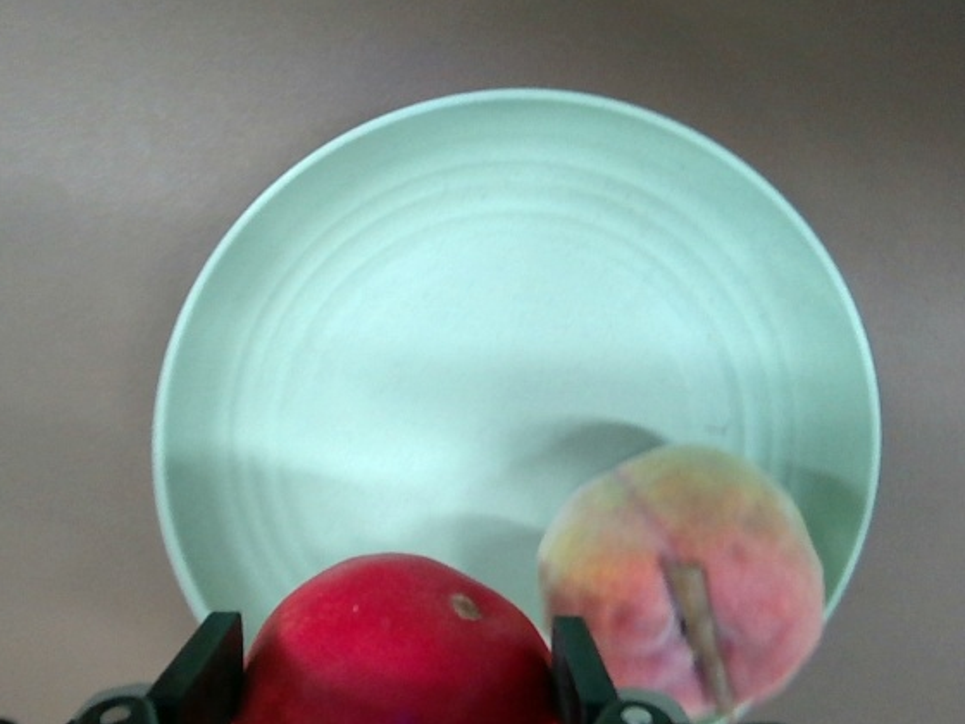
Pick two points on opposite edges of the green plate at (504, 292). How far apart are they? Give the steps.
Real size: about 21.4 cm
Edges: (162, 371), (868, 343)
Size in the image = sqrt((868 - 162)^2 + (371 - 343)^2) = 707 px
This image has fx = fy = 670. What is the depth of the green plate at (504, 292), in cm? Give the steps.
Distance = focal length * real size / size in the image = 670 * 21.4 / 707 = 20.3 cm
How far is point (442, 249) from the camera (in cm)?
21.4
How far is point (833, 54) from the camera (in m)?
0.210
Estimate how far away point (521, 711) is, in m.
0.142
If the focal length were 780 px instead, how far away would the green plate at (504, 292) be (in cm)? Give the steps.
Distance = focal length * real size / size in the image = 780 * 21.4 / 707 = 23.6 cm
